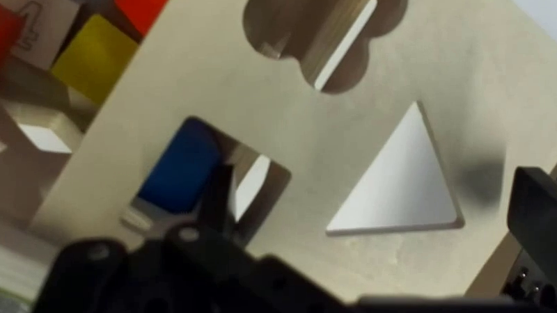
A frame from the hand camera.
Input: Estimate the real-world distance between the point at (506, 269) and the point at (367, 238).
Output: About 186 millimetres
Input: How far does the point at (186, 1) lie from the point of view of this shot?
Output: About 124 millimetres
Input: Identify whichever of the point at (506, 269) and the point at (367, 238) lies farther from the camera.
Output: The point at (506, 269)
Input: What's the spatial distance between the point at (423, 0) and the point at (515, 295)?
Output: About 251 millimetres
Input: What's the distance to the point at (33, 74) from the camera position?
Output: About 214 millimetres
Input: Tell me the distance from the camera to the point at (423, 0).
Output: About 145 millimetres
